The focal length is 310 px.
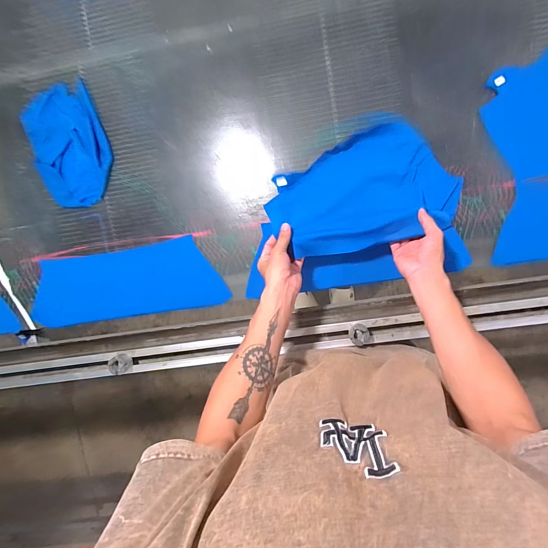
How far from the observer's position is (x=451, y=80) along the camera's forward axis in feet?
1.847

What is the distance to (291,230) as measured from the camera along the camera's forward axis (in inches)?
22.55

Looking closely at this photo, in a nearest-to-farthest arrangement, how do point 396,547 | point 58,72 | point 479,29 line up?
point 396,547 → point 479,29 → point 58,72

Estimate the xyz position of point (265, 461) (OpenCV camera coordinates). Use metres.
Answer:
(-0.006, 0.160, 0.266)

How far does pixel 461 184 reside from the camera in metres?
0.582

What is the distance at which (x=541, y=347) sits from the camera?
4.080 ft

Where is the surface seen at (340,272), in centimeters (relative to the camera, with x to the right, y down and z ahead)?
(14.2, -0.3, 64.6)

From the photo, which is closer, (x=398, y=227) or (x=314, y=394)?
(x=314, y=394)

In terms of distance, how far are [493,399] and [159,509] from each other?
0.402 meters

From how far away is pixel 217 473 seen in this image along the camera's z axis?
0.899 feet

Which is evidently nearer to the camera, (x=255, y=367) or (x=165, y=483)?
(x=165, y=483)

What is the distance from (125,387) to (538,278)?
5.414 feet

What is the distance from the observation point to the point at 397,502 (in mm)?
205

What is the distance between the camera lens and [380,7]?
580 mm

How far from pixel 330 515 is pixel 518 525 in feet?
0.381

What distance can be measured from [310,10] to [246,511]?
0.763m

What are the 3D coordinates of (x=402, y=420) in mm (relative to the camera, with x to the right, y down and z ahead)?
(125, 141, 289)

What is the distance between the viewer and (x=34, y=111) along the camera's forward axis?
2.198 feet

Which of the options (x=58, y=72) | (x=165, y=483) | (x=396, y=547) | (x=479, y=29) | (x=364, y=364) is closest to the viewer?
(x=396, y=547)

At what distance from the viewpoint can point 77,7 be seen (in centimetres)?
64.8

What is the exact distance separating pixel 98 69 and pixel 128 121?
0.352 feet

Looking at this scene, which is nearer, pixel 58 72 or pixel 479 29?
pixel 479 29

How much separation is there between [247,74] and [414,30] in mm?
322
